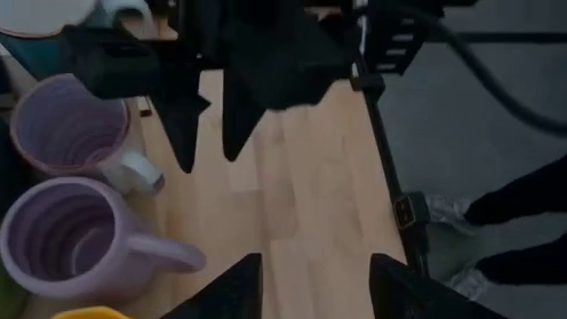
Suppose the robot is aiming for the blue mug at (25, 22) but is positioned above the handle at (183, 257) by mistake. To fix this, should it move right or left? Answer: Left
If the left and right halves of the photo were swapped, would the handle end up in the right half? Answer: Yes
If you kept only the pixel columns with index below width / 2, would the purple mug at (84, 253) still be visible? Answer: Yes
